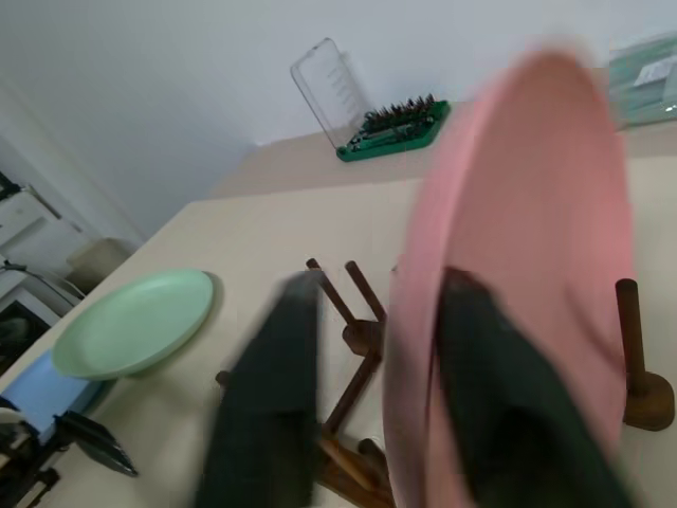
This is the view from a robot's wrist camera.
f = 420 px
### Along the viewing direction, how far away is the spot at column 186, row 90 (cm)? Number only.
90.3

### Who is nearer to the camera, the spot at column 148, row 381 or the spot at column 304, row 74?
spot at column 148, row 381

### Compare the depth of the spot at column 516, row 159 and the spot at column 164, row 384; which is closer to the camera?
spot at column 516, row 159

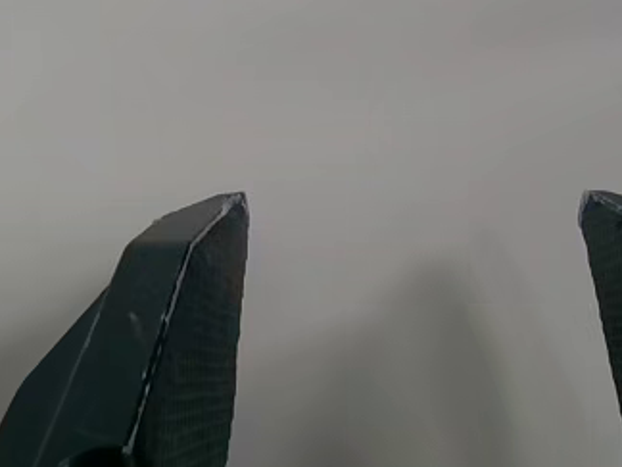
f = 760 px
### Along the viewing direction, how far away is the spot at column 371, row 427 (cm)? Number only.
10.7

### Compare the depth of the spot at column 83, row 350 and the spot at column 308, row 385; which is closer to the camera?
spot at column 83, row 350

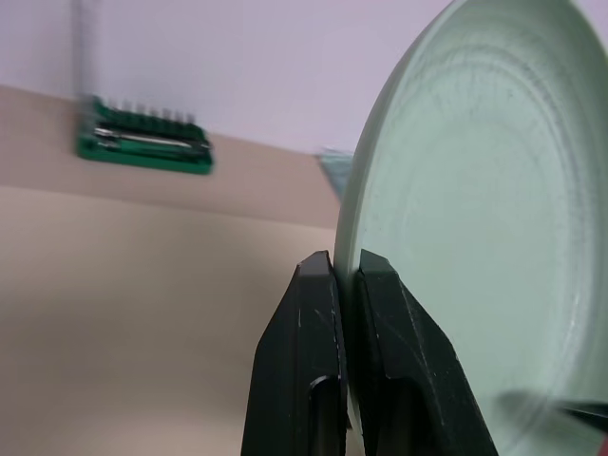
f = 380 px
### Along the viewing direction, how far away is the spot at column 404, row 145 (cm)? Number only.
12.0

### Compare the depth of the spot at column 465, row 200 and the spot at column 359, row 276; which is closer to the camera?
spot at column 359, row 276

